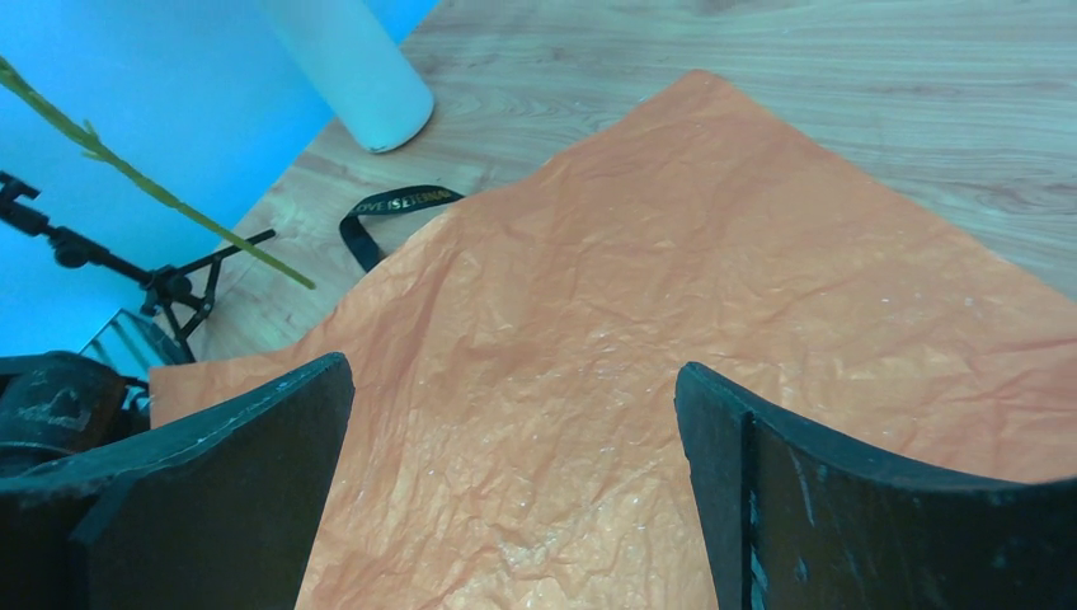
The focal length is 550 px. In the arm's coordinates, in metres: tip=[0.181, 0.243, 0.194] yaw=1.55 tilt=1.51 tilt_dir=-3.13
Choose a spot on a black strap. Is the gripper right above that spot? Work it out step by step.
Black strap: at (405, 200)
Where the gripper would land: (661, 523)
Error right in the image ≈ -0.203 m
Error up in the image ≈ 0.314 m
Image right, in the arm's axes = (cos(yaw), sin(yaw)) = (cos(1.55), sin(1.55)) = (0.021, 1.000)
Image up, in the arm's axes = (-sin(yaw), cos(yaw)) = (-1.000, 0.021)
Move = error right · image right + error up · image up = -0.203 · (0.021, 1.000) + 0.314 · (-1.000, 0.021) = (-0.318, -0.196) m
Goal = tip + move = (0.181, 0.243) + (-0.318, -0.196) = (-0.137, 0.047) m
Length of the move = √((-0.318)² + (-0.196)²) = 0.374 m
Lined up (within 0.02 m)? 0.374 ≥ 0.02, so no
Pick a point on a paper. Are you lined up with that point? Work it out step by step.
Paper: at (697, 242)
Where the gripper would land: (661, 523)
Error right in the image ≈ 0.048 m
Error up in the image ≈ 0.177 m
Image right, in the arm's axes = (cos(yaw), sin(yaw)) = (cos(1.55), sin(1.55)) = (0.021, 1.000)
Image up, in the arm's axes = (-sin(yaw), cos(yaw)) = (-1.000, 0.021)
Move = error right · image right + error up · image up = 0.048 · (0.021, 1.000) + 0.177 · (-1.000, 0.021) = (-0.176, 0.052) m
Goal = tip + move = (0.181, 0.243) + (-0.176, 0.052) = (0.005, 0.295) m
Length of the move = √((-0.176)² + 0.052²) = 0.184 m
Lined up (within 0.02 m)? 0.184 ≥ 0.02, so no
